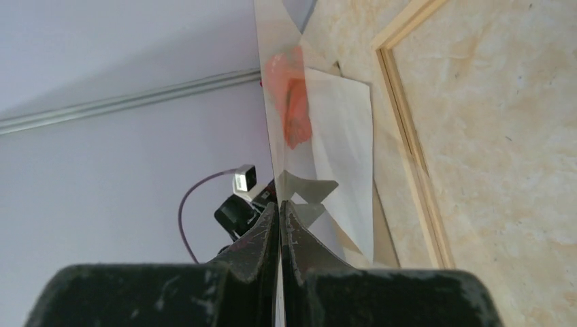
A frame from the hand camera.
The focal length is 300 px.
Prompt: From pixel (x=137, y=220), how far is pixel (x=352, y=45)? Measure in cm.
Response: Roughly 68.6 centimetres.

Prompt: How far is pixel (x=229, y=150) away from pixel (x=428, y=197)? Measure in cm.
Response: My estimate is 58.4 centimetres.

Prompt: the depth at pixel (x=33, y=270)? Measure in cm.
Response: It's roughly 72.2 centimetres from the lens.

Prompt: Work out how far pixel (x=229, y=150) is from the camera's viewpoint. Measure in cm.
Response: Looks like 85.6 centimetres.

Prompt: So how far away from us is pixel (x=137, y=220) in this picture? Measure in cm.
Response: Around 78.4 centimetres.

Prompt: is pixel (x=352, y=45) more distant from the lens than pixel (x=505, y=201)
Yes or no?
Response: yes

